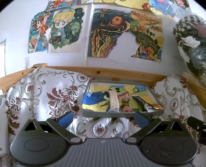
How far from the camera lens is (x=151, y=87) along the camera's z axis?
1.869ft

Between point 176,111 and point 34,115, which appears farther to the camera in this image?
point 176,111

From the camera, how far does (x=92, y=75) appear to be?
1.901ft

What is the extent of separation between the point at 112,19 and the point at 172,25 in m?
0.512

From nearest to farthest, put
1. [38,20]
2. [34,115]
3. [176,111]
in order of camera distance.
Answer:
[34,115]
[176,111]
[38,20]

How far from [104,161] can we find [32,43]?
0.900m

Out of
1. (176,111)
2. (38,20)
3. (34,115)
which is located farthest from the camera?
(38,20)

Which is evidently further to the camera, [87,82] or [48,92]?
[87,82]

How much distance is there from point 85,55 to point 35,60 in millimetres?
440

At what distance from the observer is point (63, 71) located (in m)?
0.466

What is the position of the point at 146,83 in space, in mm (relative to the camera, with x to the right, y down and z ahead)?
(279, -35, 585)

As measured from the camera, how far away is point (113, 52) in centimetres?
60.0

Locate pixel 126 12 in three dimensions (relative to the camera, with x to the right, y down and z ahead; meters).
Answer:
(0.158, -0.537, 0.496)

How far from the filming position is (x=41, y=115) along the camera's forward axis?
0.274m

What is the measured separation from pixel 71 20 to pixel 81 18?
0.264ft

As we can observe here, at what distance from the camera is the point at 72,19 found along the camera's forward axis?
51.8 cm

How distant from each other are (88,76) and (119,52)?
254mm

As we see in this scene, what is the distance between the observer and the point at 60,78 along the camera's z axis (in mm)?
426

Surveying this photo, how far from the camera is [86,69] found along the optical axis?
1.871 feet

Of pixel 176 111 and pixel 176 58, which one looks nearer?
pixel 176 111

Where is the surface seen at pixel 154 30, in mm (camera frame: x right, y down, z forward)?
(368, -432, 526)

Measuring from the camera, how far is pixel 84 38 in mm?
567

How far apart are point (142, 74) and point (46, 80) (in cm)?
54.9
